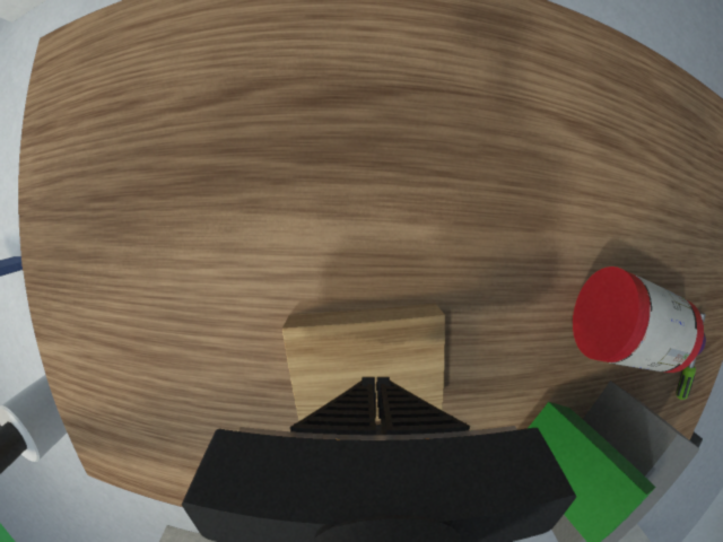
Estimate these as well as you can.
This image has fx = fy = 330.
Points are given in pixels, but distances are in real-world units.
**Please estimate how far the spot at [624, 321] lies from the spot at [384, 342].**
162mm.

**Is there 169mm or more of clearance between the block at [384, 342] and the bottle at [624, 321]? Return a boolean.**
False

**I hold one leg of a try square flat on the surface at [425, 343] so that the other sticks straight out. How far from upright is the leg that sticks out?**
0°.

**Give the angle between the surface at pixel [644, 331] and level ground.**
0°.

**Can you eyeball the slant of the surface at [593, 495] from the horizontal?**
73°.

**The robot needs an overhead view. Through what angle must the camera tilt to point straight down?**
12°.

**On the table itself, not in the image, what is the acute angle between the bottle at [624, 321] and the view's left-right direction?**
15°.

